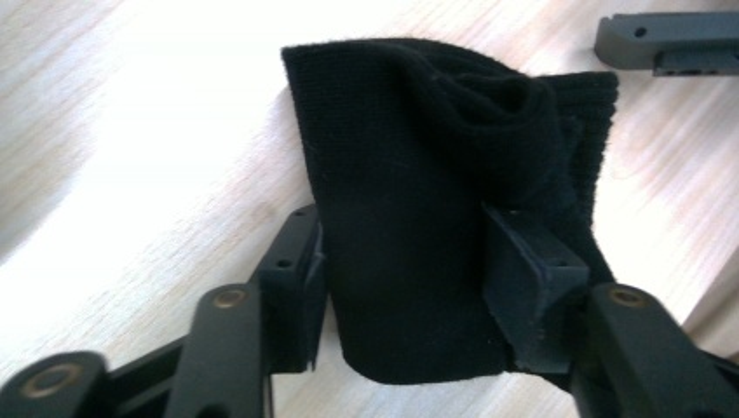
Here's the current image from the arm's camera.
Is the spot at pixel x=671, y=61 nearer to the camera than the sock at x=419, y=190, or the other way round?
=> The sock at x=419, y=190, by the look of it.
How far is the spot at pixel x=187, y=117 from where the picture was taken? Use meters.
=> Depth: 0.095 meters.
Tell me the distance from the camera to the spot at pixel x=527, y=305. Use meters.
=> 0.071 meters or so.
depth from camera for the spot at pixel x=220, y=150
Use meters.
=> It's roughly 0.098 meters from the lens.
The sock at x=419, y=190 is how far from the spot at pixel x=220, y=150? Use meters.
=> About 0.052 meters apart.
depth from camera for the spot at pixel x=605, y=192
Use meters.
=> It's about 0.139 meters away.
